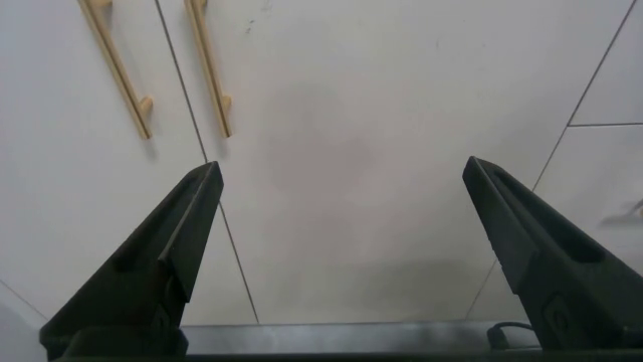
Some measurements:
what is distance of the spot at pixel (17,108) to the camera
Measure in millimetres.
roughly 307 millimetres
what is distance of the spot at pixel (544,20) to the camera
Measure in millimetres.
roughly 268 millimetres
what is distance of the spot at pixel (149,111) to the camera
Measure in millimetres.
roughly 315 millimetres
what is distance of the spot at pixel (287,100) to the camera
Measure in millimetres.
roughly 310 millimetres
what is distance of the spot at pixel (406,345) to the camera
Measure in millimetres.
roughly 734 millimetres
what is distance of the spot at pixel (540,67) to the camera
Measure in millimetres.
roughly 296 millimetres
